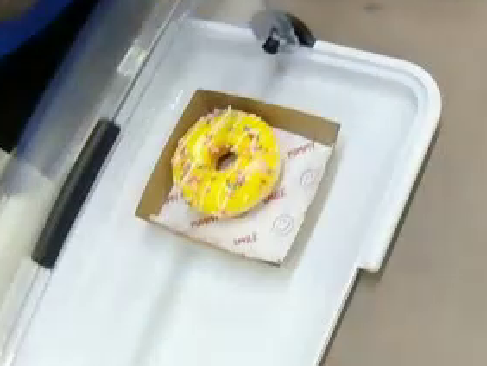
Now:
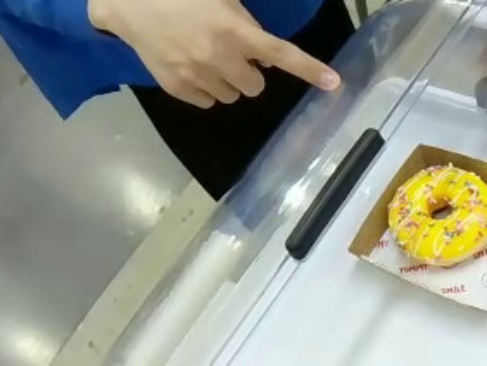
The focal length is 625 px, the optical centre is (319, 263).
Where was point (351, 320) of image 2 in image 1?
[149, 283]
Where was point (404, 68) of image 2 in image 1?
[142, 37]
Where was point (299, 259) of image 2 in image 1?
[50, 266]
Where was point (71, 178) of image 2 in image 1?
out of view
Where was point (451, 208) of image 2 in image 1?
[234, 155]
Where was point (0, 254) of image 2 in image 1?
out of view
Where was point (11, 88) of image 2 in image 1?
out of view
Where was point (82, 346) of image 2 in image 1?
out of view
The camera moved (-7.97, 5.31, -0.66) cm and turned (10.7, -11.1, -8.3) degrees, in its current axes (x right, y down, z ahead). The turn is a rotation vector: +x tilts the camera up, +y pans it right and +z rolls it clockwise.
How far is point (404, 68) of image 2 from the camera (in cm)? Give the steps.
In image 1: (142, 37)
Lens distortion: too large to triangulate
Depth by eye: about 41.1 cm
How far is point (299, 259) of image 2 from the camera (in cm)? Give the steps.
In image 1: (50, 266)
Lens distortion: too large to triangulate
Depth by eye: about 36.0 cm
